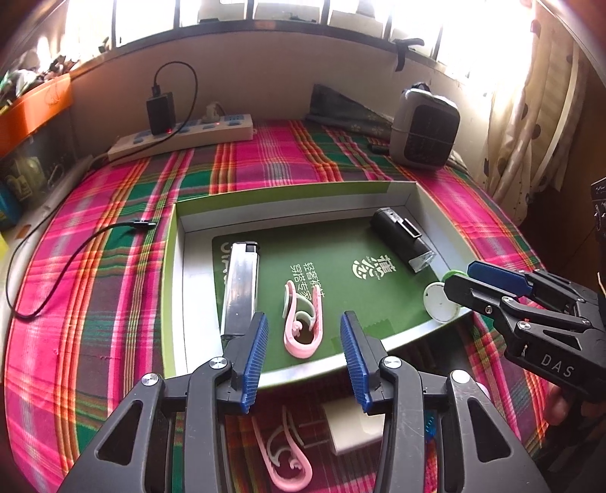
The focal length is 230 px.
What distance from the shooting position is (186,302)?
0.149 meters

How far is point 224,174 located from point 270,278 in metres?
0.156

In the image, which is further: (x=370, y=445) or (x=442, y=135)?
(x=442, y=135)

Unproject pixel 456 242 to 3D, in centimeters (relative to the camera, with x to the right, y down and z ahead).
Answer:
(14.5, -1.5, 18.5)

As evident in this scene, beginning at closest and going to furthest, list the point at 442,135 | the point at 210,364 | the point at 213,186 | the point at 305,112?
the point at 210,364, the point at 213,186, the point at 442,135, the point at 305,112

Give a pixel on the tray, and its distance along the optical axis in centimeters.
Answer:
(172, 288), 13.2 centimeters

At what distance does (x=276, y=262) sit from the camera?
18.0cm

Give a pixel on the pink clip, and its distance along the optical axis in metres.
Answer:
(302, 322), 0.140 metres

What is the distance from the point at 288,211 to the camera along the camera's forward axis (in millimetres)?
205

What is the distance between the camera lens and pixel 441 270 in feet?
0.642

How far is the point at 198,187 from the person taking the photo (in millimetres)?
234

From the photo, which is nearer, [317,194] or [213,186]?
[317,194]

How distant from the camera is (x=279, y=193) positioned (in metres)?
0.191

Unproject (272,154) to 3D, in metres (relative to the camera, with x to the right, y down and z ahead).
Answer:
(-0.042, -0.145, 0.303)

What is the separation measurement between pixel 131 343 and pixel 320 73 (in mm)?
498

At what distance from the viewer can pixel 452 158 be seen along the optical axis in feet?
1.275

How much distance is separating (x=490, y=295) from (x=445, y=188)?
278 mm

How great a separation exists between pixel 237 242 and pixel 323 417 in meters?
0.145

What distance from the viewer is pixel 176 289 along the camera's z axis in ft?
0.459
